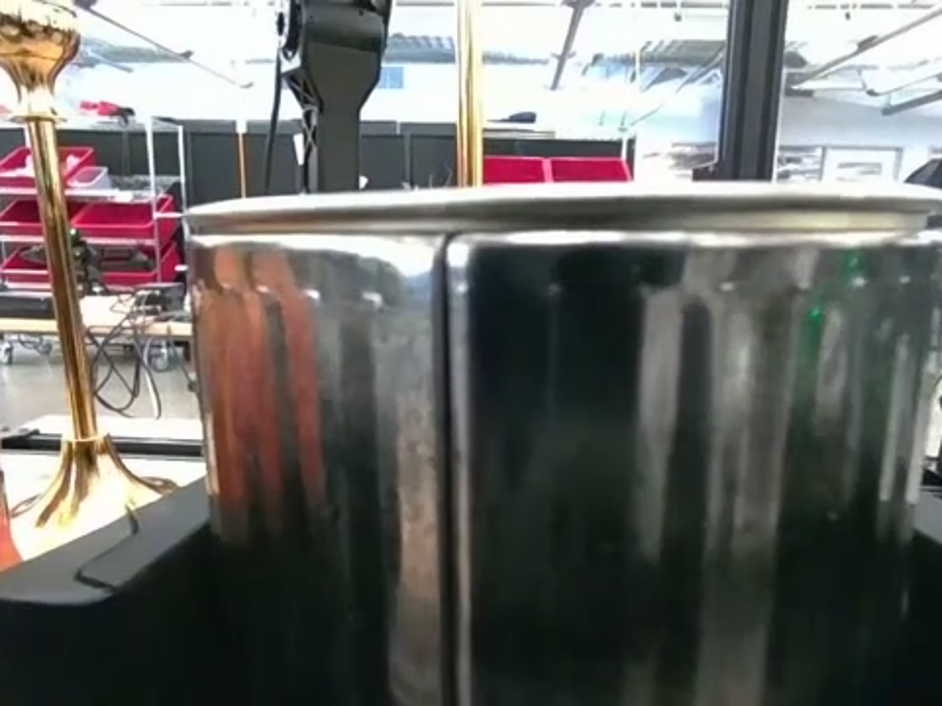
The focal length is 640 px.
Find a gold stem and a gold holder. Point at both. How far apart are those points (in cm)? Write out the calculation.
Gold stem: at (42, 126), depth ≈ 17.5 cm
Gold holder: at (24, 30), depth ≈ 16.2 cm
Gap across the image ≈ 2.0 cm
Depth gap = 17.5 - 16.2 = 1.3 cm
Straight-line distance = √(gap across the image² + depth gap²) = √(2.0² + 1.3²) = 2.4 cm
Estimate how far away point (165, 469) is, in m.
0.602
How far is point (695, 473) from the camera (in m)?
0.051
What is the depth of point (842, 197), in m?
0.051
